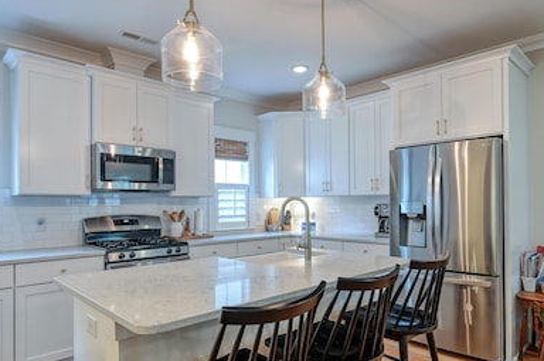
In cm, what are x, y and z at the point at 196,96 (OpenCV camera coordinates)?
(-80, -87, 424)

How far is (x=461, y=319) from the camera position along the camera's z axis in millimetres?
3127

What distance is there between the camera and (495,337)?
2959 mm

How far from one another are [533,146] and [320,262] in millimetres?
2438

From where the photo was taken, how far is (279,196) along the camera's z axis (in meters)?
5.00

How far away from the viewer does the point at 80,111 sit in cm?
343

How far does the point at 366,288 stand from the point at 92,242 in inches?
112

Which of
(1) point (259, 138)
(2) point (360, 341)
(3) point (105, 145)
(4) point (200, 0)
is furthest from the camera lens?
(1) point (259, 138)

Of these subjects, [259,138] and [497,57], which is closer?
[497,57]

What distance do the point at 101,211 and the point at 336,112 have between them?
2.48m

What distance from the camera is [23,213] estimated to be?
3333 mm

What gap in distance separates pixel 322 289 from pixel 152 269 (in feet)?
3.73

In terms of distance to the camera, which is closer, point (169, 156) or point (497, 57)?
point (497, 57)

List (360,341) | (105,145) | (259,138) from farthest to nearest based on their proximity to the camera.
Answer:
(259,138) > (105,145) > (360,341)

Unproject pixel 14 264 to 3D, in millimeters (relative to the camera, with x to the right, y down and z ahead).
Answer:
(-1841, 608, 2765)

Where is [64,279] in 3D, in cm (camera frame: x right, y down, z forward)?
(-98, 48, 182)

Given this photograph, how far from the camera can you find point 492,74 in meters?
3.16

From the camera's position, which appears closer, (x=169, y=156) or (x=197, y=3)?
(x=197, y=3)

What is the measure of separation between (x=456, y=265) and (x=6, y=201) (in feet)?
12.4

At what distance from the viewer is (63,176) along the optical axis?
332cm

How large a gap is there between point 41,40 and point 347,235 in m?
3.66

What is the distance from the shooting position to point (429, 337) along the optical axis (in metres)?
2.22

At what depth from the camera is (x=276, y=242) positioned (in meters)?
4.73
